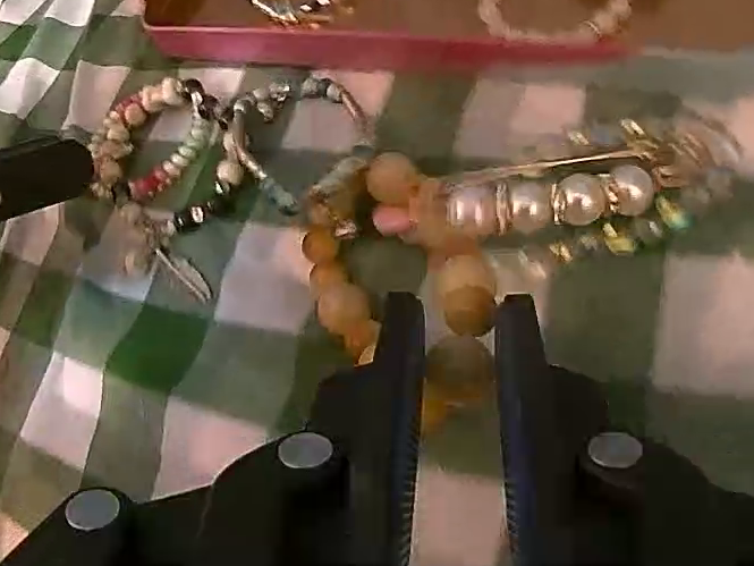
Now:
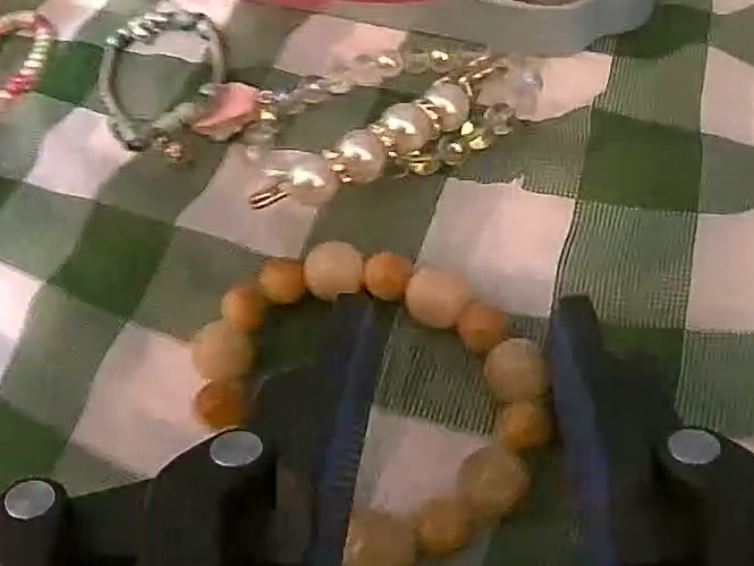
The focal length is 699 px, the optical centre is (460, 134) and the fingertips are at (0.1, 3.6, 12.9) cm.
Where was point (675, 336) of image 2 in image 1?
out of view
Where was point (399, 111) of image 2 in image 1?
[578, 181]
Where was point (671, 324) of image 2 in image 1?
out of view
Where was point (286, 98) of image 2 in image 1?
[470, 185]
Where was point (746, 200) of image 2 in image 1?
out of view
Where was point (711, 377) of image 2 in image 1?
out of view
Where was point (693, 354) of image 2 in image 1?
out of view
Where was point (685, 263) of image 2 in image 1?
out of view
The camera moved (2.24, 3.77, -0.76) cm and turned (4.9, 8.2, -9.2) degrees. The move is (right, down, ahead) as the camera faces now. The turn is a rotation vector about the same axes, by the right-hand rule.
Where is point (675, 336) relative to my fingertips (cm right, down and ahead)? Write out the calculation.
Same point in image 1: out of view, so can't triangulate
Estimated depth ≈ 12.5 cm
Right of the camera ≈ 4.1 cm
Down from the camera ≈ 3.8 cm
From the fingertips = (right, down, depth) - fingertips = (4.1, 3.8, 12.5) - (0.1, 3.6, 12.9) = (4.0, 0.2, -0.4) cm
Would the fingertips close on that exact spot? maybe
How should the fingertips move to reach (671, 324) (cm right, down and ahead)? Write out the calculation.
Same point in image 1: out of view, so can't triangulate
Estimated depth ≈ 12.7 cm
Right of the camera ≈ 4.1 cm
Down from the camera ≈ 3.7 cm
From the fingertips = (right, down, depth) - fingertips = (4.1, 3.7, 12.7) - (0.1, 3.6, 12.9) = (4.0, 0.1, -0.2) cm
Would the fingertips close on that exact spot? maybe
